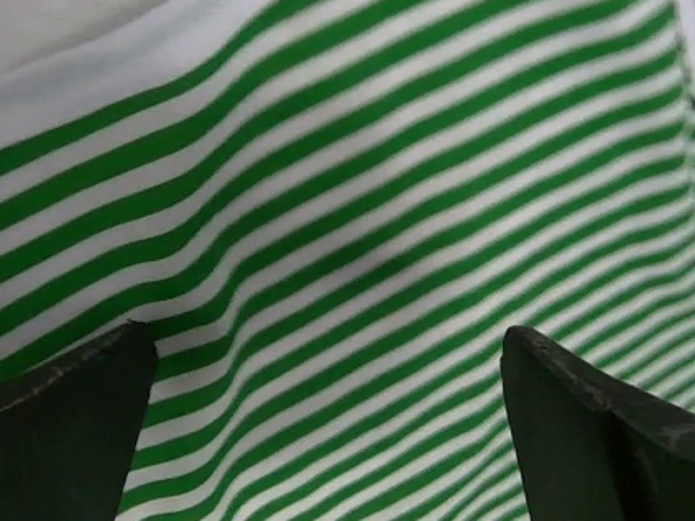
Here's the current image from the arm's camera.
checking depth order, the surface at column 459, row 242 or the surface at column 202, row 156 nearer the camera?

the surface at column 202, row 156

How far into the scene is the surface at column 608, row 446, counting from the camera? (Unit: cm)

9 cm

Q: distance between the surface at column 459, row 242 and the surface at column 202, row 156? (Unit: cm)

7 cm

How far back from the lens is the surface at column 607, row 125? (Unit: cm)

17 cm

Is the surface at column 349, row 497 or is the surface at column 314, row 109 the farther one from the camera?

the surface at column 349, row 497

